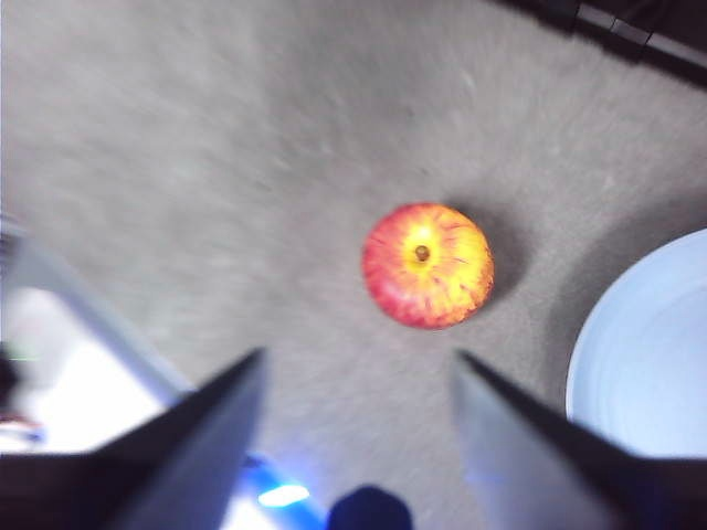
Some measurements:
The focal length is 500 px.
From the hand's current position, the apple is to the right.
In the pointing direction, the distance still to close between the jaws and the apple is 0.128 meters.
